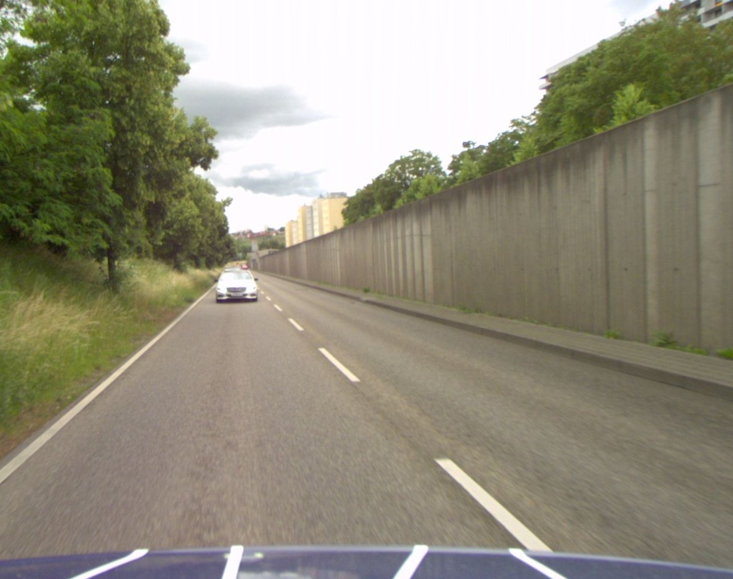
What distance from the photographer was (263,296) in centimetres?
2835

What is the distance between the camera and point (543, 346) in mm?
10213

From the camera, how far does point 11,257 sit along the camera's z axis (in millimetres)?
12401

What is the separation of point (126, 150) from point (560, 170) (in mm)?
12425

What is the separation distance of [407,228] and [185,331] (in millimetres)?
9013

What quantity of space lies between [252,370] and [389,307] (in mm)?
10151

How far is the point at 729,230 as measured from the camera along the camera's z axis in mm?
7749

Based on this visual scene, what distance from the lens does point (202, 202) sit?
1435 inches

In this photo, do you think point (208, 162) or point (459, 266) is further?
point (208, 162)

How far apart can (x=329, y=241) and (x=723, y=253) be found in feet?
93.9

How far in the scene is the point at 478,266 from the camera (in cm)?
1445

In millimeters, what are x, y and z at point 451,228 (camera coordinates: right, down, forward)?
(2079, -1700, 15942)

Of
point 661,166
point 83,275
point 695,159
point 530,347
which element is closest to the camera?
point 695,159

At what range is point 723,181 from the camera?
7764 millimetres

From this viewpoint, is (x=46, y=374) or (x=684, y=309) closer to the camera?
(x=46, y=374)

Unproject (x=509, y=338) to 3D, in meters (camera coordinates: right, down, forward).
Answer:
(2.48, 0.91, 11.24)

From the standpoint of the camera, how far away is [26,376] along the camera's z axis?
634 centimetres

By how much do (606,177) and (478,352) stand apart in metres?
3.50

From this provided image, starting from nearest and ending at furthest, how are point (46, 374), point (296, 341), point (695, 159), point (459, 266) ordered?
point (46, 374)
point (695, 159)
point (296, 341)
point (459, 266)

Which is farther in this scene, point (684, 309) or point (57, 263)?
point (57, 263)

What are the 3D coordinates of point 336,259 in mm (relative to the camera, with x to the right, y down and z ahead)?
(-2168, -1825, 33288)

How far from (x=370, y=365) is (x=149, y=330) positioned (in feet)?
24.7

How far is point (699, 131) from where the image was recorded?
8014 mm
